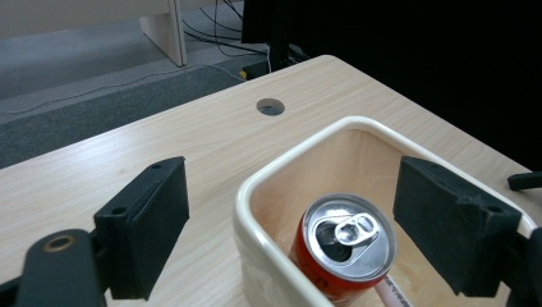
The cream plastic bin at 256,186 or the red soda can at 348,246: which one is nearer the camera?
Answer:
the red soda can
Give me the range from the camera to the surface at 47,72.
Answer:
around 156.4 cm
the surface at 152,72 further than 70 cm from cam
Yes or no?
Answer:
yes
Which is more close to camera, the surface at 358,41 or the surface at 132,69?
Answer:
the surface at 358,41
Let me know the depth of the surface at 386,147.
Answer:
around 24.0 cm
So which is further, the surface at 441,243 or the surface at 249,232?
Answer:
the surface at 249,232
